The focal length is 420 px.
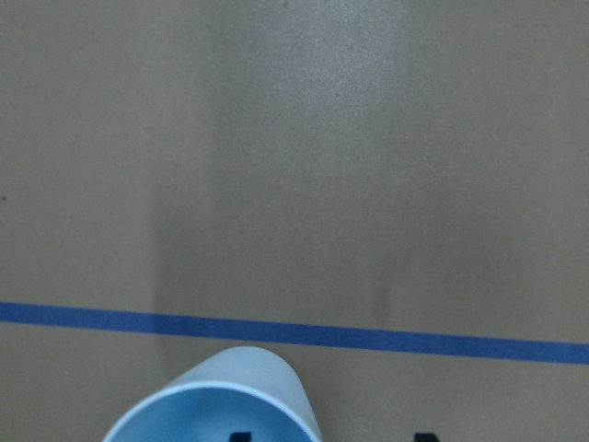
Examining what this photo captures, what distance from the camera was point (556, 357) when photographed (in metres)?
0.206

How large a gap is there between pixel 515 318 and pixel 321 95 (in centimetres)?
14.6

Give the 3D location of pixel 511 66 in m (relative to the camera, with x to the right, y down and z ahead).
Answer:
(0.108, -0.076, 0.211)

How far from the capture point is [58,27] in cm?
21.7

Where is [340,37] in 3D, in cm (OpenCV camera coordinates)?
(2.3, -9.2, 21.4)

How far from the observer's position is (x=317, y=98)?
0.213 meters

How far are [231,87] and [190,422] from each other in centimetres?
16.6

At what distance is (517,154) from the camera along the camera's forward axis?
210 mm

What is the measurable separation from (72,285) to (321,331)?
0.127 m

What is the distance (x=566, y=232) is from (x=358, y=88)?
0.409 ft

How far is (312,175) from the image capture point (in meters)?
0.212

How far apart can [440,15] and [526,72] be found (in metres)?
0.052

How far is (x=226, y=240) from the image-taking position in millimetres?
211

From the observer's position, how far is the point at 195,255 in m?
0.212

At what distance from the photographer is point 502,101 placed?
0.692 feet

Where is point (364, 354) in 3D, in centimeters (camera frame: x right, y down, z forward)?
(3.4, 6.6, 20.8)

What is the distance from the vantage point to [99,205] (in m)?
0.213

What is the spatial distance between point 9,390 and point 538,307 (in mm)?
266
